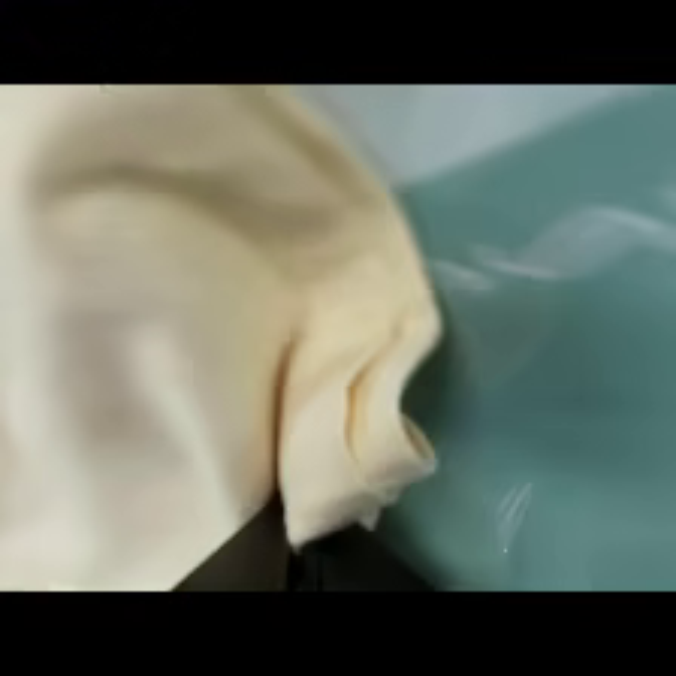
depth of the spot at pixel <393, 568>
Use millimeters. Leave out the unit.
140

